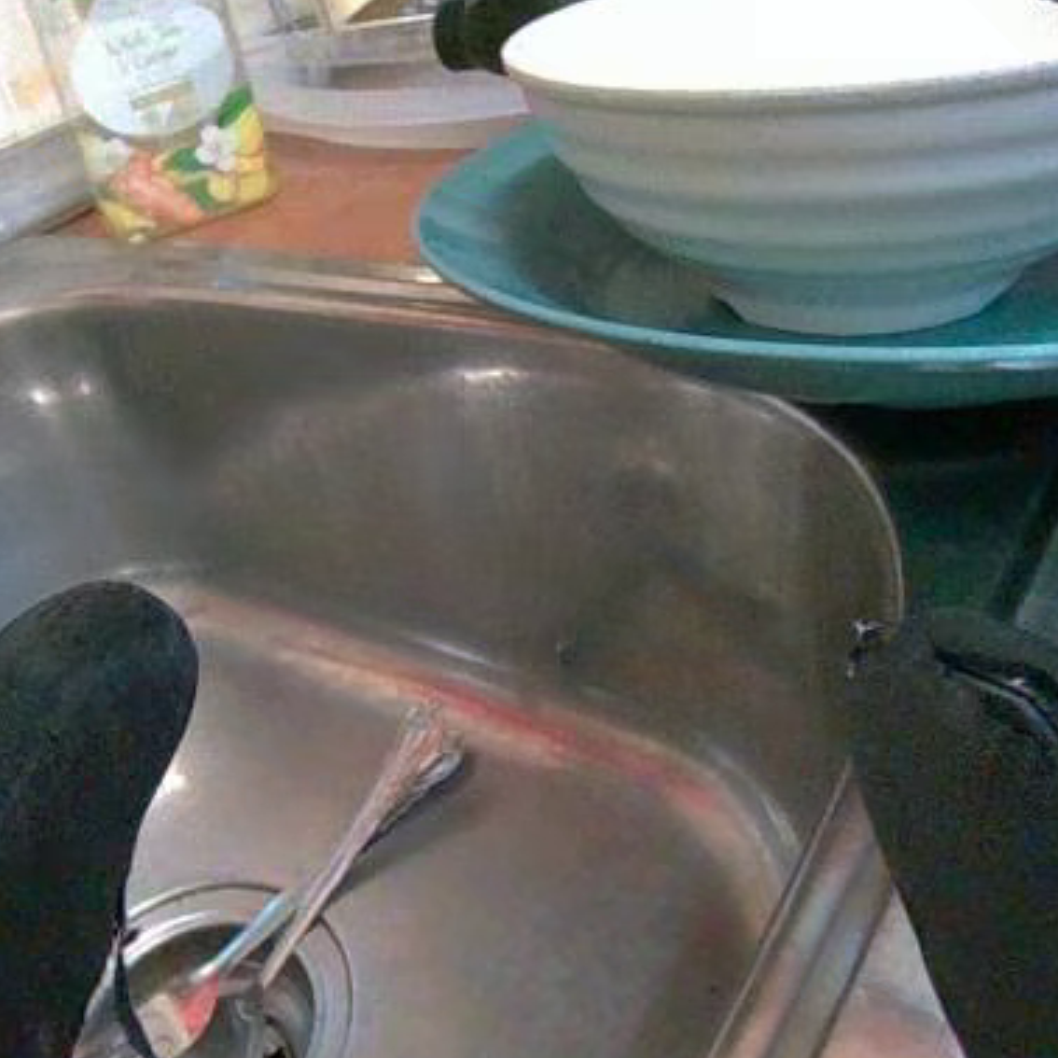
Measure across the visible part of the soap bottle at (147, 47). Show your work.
Physical size ≈ 7.0 cm
Edge pixels: (57, 72), (230, 25)
Apparent size = √((230 − 57)² + (72 − 25)²) = 179 px
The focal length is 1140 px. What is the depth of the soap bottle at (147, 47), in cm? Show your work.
Distance = focal length × physical size ÷ apparent size = 1140 × 7.0 ÷ 179 = 44.6 cm
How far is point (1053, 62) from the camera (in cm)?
17.7
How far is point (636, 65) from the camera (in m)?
0.296
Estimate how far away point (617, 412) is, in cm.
31.2
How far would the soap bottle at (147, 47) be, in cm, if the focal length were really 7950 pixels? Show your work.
Distance = focal length × physical size ÷ apparent size = 7950 × 7.0 ÷ 179 = 310.9 cm
